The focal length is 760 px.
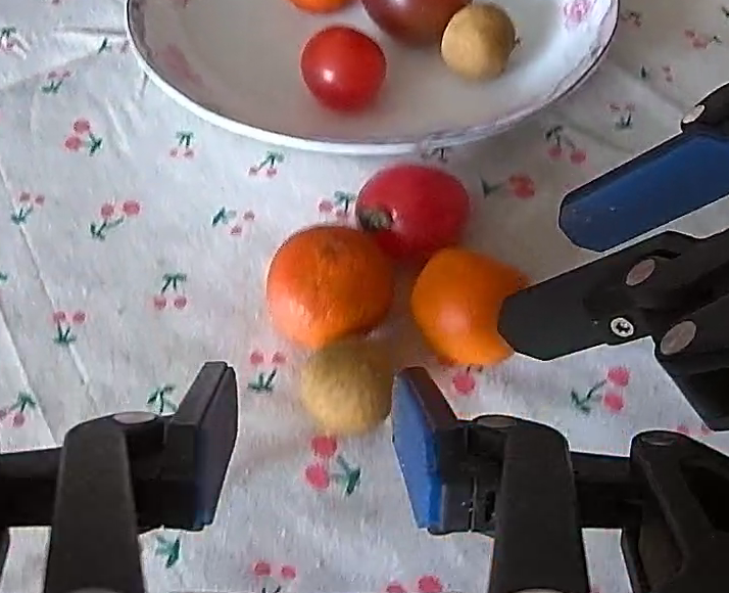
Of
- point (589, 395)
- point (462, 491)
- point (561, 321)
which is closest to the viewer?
point (462, 491)

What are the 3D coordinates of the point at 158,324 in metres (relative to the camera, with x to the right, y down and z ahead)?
(-0.060, 0.009, 0.216)

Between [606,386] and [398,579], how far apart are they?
78 millimetres

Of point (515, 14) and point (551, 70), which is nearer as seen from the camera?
point (551, 70)

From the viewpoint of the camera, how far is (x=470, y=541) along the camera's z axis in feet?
0.595

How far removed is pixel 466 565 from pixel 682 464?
0.098m

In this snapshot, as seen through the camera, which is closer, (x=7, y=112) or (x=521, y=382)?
(x=521, y=382)

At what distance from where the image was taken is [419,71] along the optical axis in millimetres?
264

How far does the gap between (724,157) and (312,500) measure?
0.423 feet

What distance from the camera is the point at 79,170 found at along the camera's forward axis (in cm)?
24.9

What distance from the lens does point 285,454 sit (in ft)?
0.640

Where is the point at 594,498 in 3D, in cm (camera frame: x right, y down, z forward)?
(3.2, 2.8, 10.0)

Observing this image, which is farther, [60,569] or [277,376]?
[277,376]

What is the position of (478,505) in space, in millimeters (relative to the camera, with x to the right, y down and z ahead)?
(17, 32, 112)

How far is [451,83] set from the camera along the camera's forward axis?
0.260m

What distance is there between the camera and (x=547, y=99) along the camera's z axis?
0.710 ft

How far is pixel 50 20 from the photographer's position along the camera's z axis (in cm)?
28.5

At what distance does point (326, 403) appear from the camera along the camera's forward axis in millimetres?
186

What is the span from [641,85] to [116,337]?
206mm

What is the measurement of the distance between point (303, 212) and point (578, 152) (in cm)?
9.6

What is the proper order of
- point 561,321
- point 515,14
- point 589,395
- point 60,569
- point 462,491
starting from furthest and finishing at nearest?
point 515,14 > point 589,395 > point 561,321 > point 462,491 > point 60,569

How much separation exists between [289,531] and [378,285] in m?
0.067

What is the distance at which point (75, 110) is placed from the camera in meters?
0.263
